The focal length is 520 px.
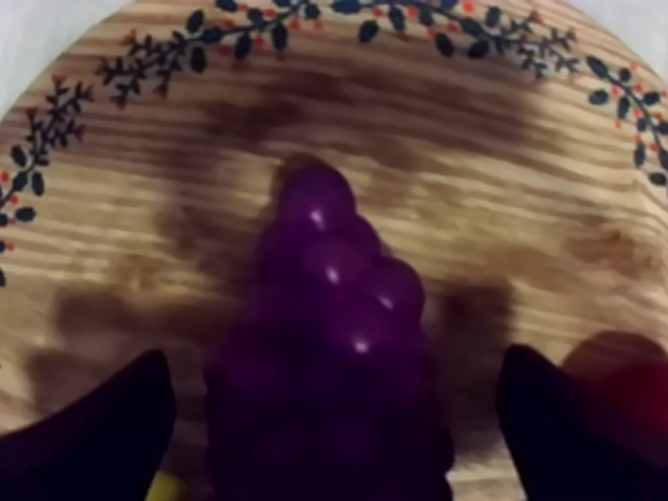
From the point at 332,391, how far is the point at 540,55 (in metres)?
0.11

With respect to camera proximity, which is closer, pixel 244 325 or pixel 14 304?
pixel 244 325

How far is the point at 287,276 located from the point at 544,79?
9.7cm

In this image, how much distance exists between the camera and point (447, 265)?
149 millimetres

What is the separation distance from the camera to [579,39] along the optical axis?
13.7 centimetres

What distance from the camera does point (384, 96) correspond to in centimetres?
14.2

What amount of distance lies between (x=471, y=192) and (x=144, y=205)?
0.312 ft

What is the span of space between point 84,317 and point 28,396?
0.04m

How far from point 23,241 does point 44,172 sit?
23mm

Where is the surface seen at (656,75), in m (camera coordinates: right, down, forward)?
(0.104, -0.057, 0.137)

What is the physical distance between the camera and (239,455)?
0.10 metres

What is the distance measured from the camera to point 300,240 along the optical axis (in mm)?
108

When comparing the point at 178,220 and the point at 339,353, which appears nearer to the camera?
the point at 339,353

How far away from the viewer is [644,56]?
0.15 meters

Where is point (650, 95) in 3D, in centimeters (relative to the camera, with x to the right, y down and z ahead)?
(10.0, -5.0, 13.8)

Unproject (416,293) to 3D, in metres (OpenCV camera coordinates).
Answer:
(0.018, 0.009, 0.112)

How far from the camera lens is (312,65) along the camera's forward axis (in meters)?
0.14

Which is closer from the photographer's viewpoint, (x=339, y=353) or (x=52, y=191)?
(x=339, y=353)

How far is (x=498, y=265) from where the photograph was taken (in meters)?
0.15

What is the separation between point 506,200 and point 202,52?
0.10 m

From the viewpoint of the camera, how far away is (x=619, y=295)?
0.484 feet
